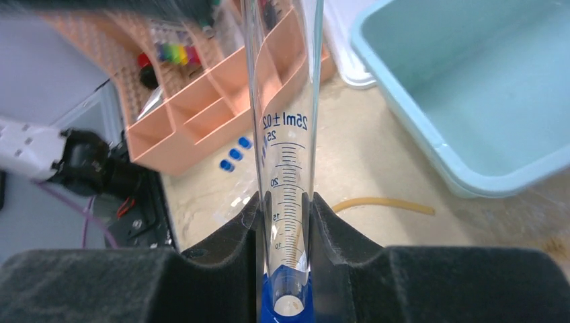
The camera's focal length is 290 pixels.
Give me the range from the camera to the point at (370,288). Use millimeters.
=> About 46 millimeters
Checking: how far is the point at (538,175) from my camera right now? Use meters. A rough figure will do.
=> About 0.19 meters
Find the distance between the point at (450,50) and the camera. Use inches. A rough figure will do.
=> About 14 inches
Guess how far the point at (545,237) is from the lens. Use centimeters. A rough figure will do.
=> About 29 centimeters
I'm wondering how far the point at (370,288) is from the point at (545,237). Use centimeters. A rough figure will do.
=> About 36 centimeters
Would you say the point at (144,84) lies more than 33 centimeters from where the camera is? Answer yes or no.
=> Yes
